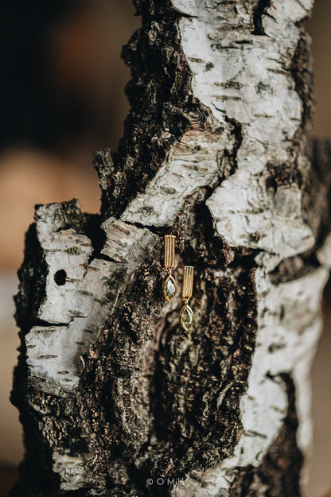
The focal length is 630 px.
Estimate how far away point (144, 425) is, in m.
0.251
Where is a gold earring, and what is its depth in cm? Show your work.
Location: (169, 268)
Endpoints: (169, 234), (169, 301)
Size in the image = 301 - 234 = 67 px
True size ≈ 2.5 cm
Depth = focal length * true size / size in the image = 630 * 2.5 / 67 = 23.5 cm
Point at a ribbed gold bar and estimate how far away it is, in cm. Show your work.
Location: (188, 281)
Endpoints: (186, 297), (188, 265)
Size in the image = sqrt((188 - 186)^2 + (297 - 265)^2) = 32 px
True size ≈ 1.2 cm
Depth = focal length * true size / size in the image = 630 * 1.2 / 32 = 23.6 cm
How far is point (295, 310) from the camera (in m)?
0.284
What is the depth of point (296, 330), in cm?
29.0
